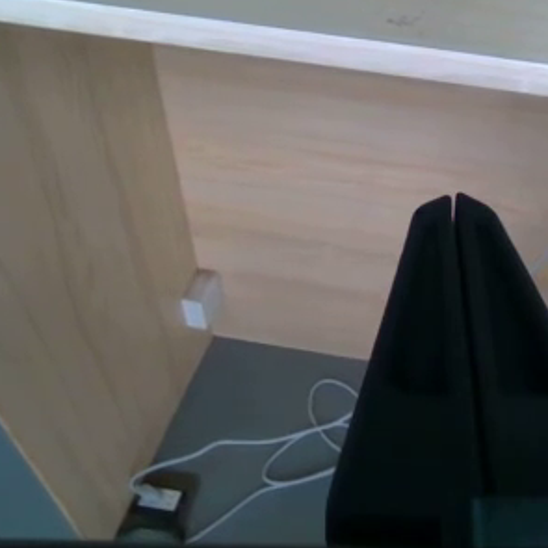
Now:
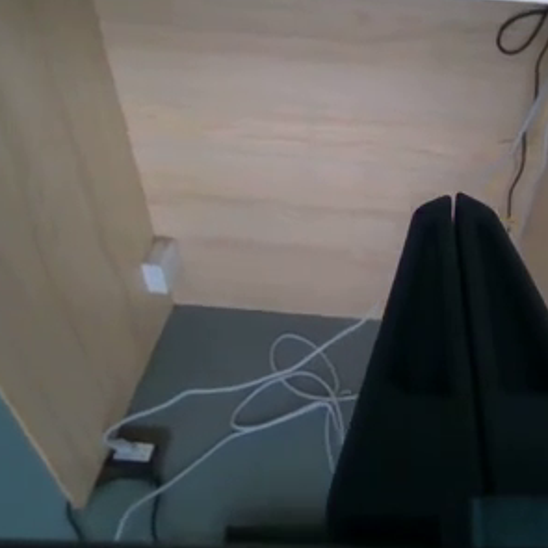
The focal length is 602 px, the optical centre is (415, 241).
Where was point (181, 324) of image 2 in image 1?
[218, 361]
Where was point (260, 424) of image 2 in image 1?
[294, 479]
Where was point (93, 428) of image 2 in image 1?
[116, 469]
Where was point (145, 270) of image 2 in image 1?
[185, 304]
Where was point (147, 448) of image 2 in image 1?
[174, 496]
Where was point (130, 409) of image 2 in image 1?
[159, 453]
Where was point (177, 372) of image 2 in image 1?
[210, 413]
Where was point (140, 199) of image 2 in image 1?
[184, 233]
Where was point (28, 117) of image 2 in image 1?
[69, 159]
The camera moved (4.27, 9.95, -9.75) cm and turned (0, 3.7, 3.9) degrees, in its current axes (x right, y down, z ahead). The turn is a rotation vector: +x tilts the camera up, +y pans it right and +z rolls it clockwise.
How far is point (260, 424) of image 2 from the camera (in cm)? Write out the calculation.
Match in image 1: (294, 479)
Lens distortion: small
Without the rotation = (294, 479) rotated by (0, -3.7, -3.9) degrees = (270, 492)
Disparity in y = 492 − 424 = 68 px
Pixels from centre = 492 − 241 = 251 px
Depth = (focal length × move down − pixels from centre × move ahead) ÷ disparity = (602 × 9.95 − 251 × (-9.75)) ÷ 68 = (5989.9 − (-2447.25)) ÷ 68 = 8437.15 ÷ 68 = 124.1 cm
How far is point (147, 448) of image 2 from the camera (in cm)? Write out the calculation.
Match in image 1: (174, 496)
Lens distortion: small
Without the rotation = (174, 496) rotated by (0, -3.7, -3.9) degrees = (146, 521)
Disparity in y = 521 − 448 = 73 px
Pixels from centre = 521 − 241 = 280 px
Depth = (focal length × move down − pixels from centre × move ahead) ÷ disparity = (602 × 9.95 − 280 × (-9.75)) ÷ 73 = (5989.9 − (-2730)) ÷ 73 = 8719.9 ÷ 73 = 119.5 cm
